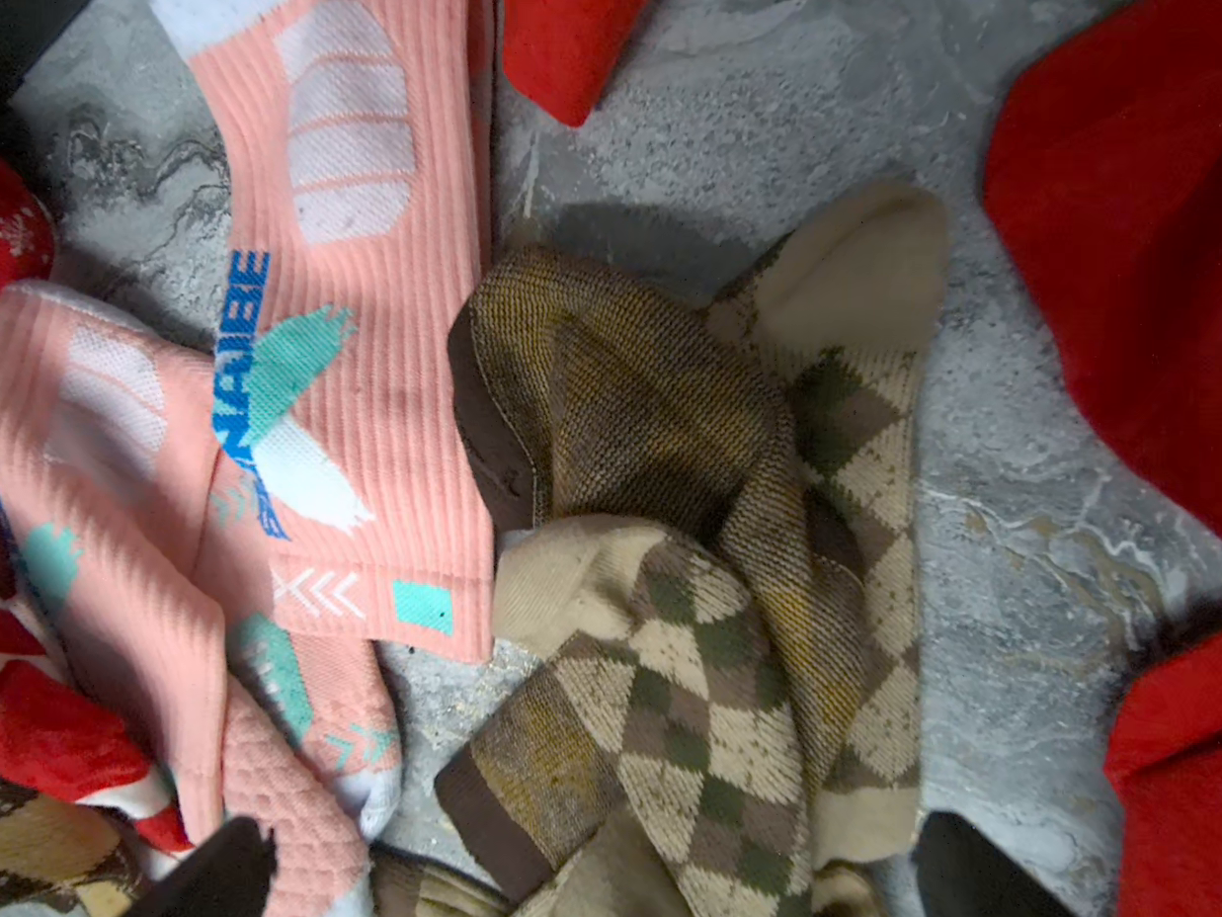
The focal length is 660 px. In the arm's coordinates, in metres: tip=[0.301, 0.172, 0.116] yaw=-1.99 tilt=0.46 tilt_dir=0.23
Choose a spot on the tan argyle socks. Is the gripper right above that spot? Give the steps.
Tan argyle socks: at (706, 667)
Going straight down, the gripper lands at: (690, 677)
Offset right in the image ≈ 0.004 m
Offset up in the image ≈ 0.003 m
Image right, in the arm's axes = (cos(yaw), sin(yaw)) = (cos(-1.99), sin(-1.99)) = (-0.407, -0.913)
Image up, in the arm's axes = (-sin(yaw), cos(yaw)) = (0.913, -0.407)
Move = offset right · image right + offset up · image up = 0.004 · (-0.407, -0.913) + 0.003 · (0.913, -0.407) = (0.001, -0.005) m
Target = tip + move = (0.301, 0.172) + (0.001, -0.005) = (0.302, 0.167) m
Distance to move = √(0.001² + (-0.005)²) = 0.005 m
Lined up (within 0.02 m)? 0.005 < 0.02, so yes
